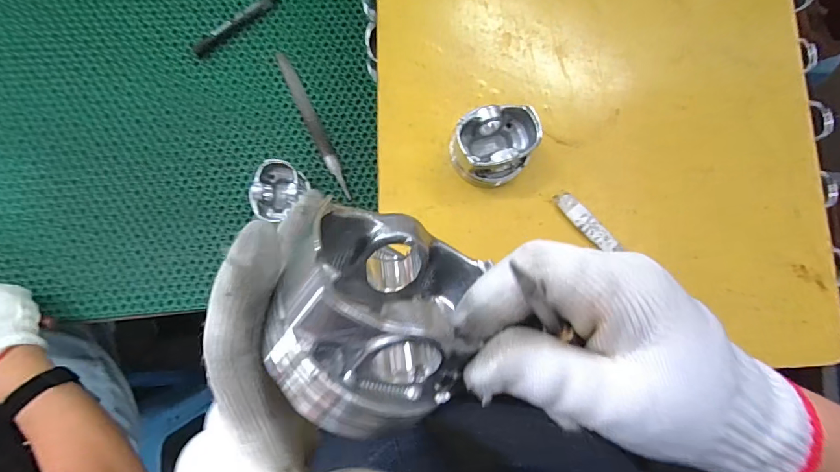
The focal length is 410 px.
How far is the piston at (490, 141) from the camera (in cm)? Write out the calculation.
Edges: (449, 143), (540, 143)
Physical span ≈ 9.2 cm
Span in pixels = 540 − 449 = 91 px
Distance = focal length × physical span ÷ span in pixels = 410 × 9.2 ÷ 91 = 41.5 cm
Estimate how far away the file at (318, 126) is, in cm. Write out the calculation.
Edges: (277, 52), (351, 199)
Physical span ≈ 24.0 cm
Span in pixels = √((351 − 277)² + (199 − 52)²) = 165 px
Distance = focal length × physical span ÷ span in pixels = 410 × 24.0 ÷ 165 = 59.6 cm
